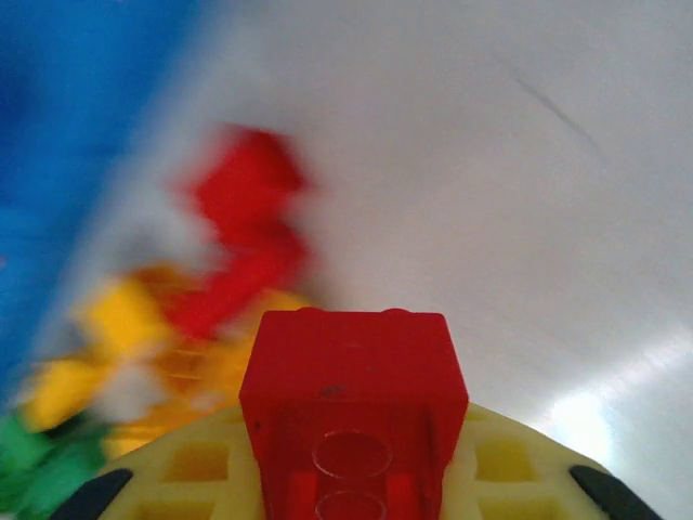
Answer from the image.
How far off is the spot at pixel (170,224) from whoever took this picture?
~215 millimetres

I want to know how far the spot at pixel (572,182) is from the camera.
~149 millimetres

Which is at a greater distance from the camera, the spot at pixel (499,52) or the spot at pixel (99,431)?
the spot at pixel (99,431)

